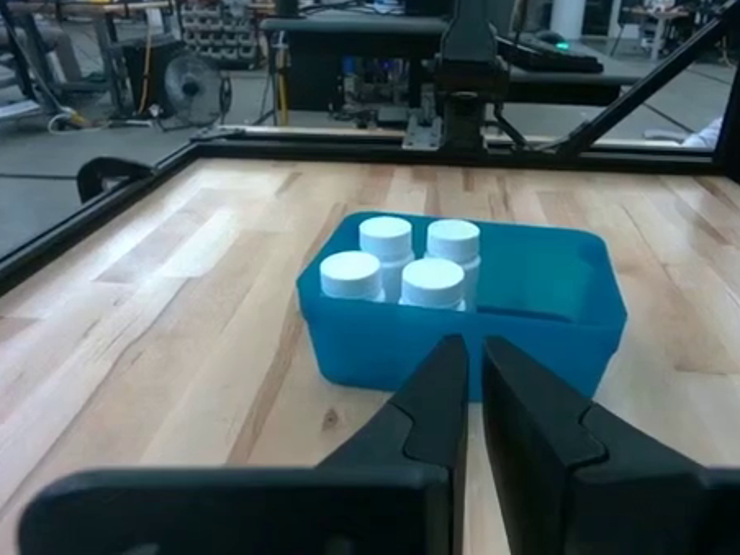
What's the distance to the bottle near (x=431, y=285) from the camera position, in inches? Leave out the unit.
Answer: 12.2
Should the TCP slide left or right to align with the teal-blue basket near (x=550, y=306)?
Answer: right
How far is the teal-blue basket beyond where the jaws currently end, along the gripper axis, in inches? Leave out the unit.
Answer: 11.4
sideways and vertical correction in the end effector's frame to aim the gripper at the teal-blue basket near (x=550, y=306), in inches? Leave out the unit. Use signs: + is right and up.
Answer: [3.4, -4.7]
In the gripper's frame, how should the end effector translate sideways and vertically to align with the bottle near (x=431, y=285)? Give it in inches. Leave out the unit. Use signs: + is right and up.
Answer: [-0.3, -2.4]
